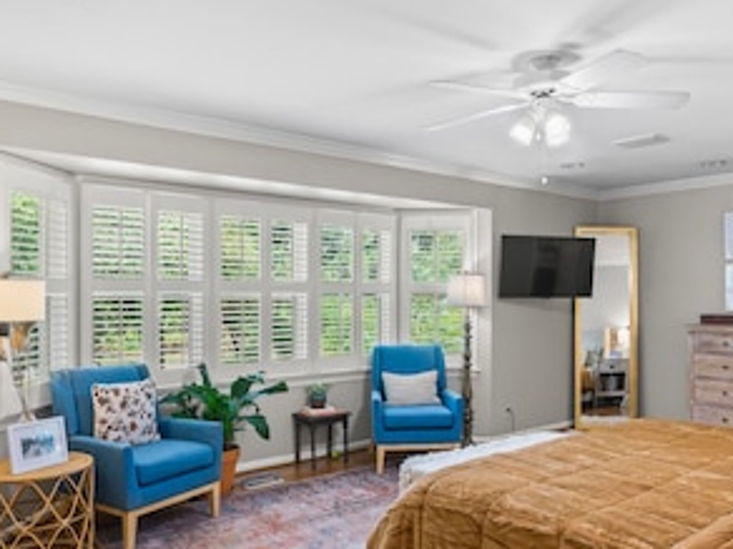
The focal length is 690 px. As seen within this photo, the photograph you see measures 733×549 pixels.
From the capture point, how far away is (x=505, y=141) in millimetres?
5059

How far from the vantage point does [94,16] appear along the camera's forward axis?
9.55 ft

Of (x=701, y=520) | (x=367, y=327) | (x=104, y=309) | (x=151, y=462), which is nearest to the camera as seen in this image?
(x=701, y=520)

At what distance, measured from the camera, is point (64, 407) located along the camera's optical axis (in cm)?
416

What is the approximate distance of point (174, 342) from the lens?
17.0 feet

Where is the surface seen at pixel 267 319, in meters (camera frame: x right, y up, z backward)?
(-0.79, -0.37, -5.68)

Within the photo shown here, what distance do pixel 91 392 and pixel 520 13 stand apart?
3.27 metres

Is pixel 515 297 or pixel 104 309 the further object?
pixel 515 297

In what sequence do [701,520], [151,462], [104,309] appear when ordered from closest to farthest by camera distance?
[701,520], [151,462], [104,309]

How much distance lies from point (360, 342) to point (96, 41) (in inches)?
142

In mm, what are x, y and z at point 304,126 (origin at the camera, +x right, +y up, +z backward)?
(-395, 993, -4680)

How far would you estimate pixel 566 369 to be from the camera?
6897 millimetres

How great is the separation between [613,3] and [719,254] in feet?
14.2

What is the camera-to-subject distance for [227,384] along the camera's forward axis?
540cm

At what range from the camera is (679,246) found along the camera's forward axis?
21.3 feet

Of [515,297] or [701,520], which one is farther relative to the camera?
[515,297]

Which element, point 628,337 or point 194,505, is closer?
point 194,505

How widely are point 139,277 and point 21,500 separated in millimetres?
1681

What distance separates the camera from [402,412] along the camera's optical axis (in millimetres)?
5409

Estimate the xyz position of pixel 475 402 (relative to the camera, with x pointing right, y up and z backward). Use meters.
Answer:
(1.02, -1.18, -6.24)

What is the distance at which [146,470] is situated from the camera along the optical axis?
385 centimetres

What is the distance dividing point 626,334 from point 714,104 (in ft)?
10.9

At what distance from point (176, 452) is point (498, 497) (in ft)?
7.22
